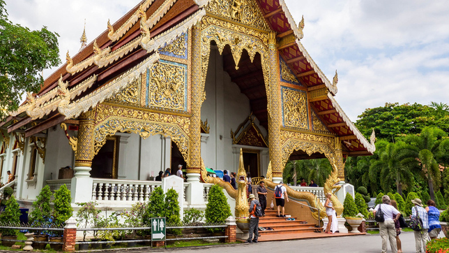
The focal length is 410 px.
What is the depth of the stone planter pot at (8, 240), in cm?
843.8
